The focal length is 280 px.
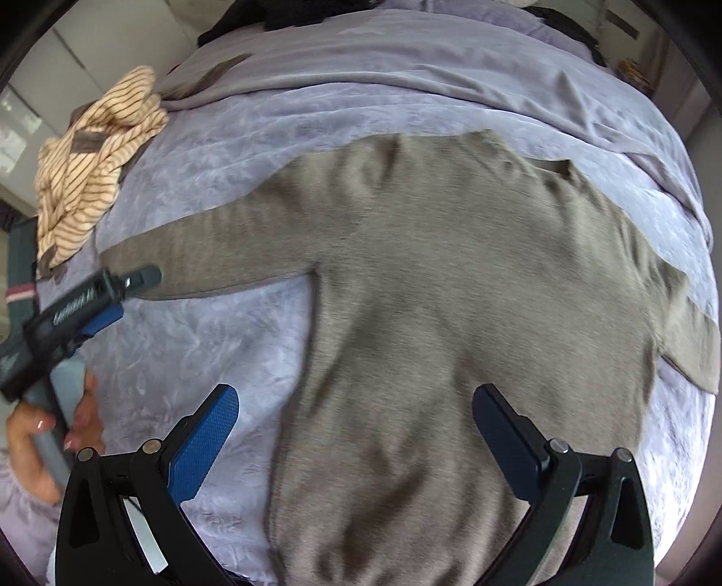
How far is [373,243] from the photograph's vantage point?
25.5 cm

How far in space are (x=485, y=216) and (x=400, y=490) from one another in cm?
26.2

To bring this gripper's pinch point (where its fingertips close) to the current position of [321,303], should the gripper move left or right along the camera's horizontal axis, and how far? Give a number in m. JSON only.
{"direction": "left", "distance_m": 0.031}

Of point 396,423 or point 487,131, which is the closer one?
point 396,423

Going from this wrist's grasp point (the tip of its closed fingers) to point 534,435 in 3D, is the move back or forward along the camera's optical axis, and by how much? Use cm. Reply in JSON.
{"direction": "back", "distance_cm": 6.1}

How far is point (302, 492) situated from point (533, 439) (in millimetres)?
203

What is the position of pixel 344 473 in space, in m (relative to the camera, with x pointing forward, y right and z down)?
(0.204, -0.008, 0.139)

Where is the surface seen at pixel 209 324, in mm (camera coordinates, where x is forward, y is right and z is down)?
(272, -156, 17)

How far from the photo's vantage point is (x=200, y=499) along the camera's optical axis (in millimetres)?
211

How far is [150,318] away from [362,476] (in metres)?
0.301

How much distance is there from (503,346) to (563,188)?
209mm

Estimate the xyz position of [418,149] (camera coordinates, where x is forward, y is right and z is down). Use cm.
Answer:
(26.5, 7.2, -17.6)

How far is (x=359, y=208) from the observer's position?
0.863ft

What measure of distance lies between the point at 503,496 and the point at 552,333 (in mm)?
155

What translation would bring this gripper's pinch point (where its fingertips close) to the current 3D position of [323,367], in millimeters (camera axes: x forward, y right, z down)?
(114, -28, 16)

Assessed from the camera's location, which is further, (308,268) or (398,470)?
(308,268)

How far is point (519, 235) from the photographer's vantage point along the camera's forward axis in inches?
9.22

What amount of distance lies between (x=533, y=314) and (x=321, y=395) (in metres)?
0.208

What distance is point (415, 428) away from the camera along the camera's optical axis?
0.697 ft

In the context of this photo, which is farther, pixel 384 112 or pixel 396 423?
pixel 384 112

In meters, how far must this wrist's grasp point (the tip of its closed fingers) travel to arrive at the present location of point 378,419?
0.108

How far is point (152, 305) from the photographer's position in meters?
0.285

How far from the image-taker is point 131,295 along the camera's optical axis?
15.3 cm

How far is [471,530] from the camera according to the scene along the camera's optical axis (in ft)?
0.513

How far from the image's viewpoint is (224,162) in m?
0.338
